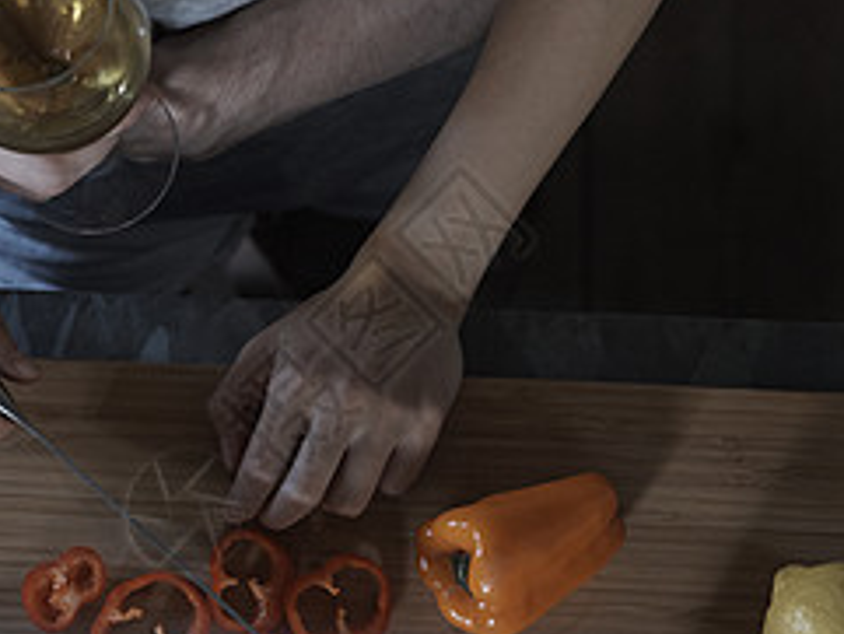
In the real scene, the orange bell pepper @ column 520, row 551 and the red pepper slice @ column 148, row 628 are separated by 14.3 centimeters, point to point.
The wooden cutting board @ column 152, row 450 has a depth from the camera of 88.3 centimeters.
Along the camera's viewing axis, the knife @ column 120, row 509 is 85.9 centimeters out.
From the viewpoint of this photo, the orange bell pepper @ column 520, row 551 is 83.8 centimeters away.
